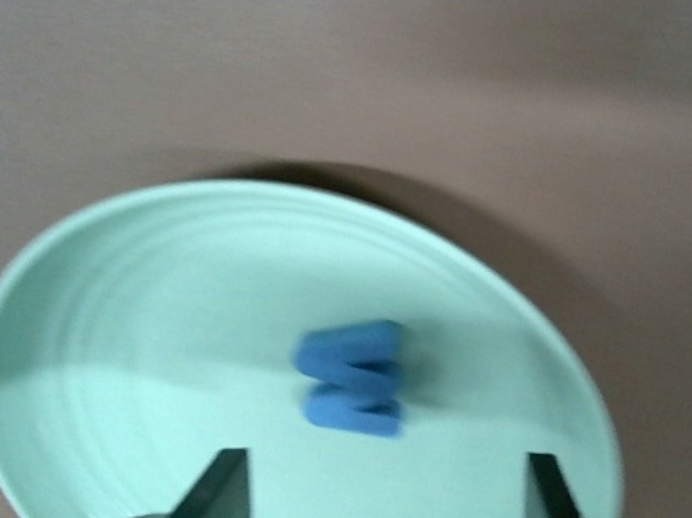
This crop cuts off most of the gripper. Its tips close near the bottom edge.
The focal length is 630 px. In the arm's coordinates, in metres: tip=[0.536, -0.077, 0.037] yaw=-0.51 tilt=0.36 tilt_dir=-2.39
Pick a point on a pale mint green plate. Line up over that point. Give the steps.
Pale mint green plate: pixel (100, 335)
Where the gripper would land: (403, 426)
Error right in the picture ~ -0.094 m
Error up in the picture ~ 0.025 m
Picture right, in the arm's axes = (cos(yaw), sin(yaw)) = (cos(-0.51), sin(-0.51)) = (0.873, -0.488)
Picture up, in the arm's axes = (-sin(yaw), cos(yaw)) = (0.488, 0.873)
Move = error right * picture right + error up * picture up = -0.094 * (0.873, -0.488) + 0.025 * (0.488, 0.873) = (-0.070, 0.068) m
Target = tip + move = (0.536, -0.077) + (-0.070, 0.068) = (0.466, -0.009) m
Length of the move = sqrt((-0.070)**2 + 0.068**2) = 0.098 m
Lined up before the move (within 0.02 m)? 0.098 >= 0.02, so no
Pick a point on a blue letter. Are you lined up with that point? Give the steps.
Blue letter: pixel (353, 378)
Where the gripper would land: (403, 426)
Error right in the picture ~ -0.015 m
Error up in the picture ~ 0.016 m
Picture right, in the arm's axes = (cos(yaw), sin(yaw)) = (cos(-0.51), sin(-0.51)) = (0.873, -0.488)
Picture up, in the arm's axes = (-sin(yaw), cos(yaw)) = (0.488, 0.873)
Move = error right * picture right + error up * picture up = -0.015 * (0.873, -0.488) + 0.016 * (0.488, 0.873) = (-0.005, 0.021) m
Target = tip + move = (0.536, -0.077) + (-0.005, 0.021) = (0.531, -0.056) m
Length of the move = sqrt((-0.005)**2 + 0.021**2) = 0.022 m
Lined up (within 0.02 m)? 0.022 >= 0.02, so no
